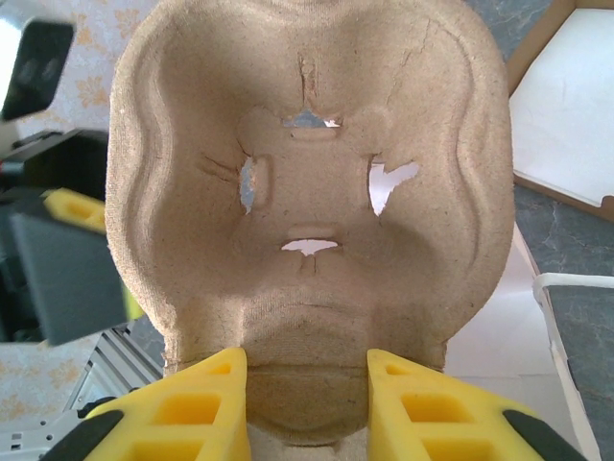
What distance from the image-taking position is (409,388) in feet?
0.23

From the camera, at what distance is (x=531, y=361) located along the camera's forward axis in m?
0.34

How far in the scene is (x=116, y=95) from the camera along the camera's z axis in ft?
0.32

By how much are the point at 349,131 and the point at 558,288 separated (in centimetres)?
31.6

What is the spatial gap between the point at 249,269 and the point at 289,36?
0.228ft

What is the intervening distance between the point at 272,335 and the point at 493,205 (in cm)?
6.2

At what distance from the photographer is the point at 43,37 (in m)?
0.15

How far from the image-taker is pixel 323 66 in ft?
0.38

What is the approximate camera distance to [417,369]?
7.9 centimetres

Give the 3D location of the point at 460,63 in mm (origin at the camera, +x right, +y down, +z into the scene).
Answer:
(38, -42, 95)

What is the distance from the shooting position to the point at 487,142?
0.09 metres

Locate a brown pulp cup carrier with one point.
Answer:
(307, 182)

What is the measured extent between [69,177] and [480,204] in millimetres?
198

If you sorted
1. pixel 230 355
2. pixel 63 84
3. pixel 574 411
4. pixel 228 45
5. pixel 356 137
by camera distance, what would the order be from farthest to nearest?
pixel 63 84 > pixel 574 411 > pixel 356 137 > pixel 228 45 > pixel 230 355

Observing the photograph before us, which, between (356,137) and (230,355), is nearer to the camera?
(230,355)

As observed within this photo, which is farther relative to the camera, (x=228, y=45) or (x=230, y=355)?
(x=228, y=45)

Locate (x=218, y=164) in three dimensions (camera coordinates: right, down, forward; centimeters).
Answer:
(-3.0, -2.0, 12.1)

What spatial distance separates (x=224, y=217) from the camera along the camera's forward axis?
0.405 feet
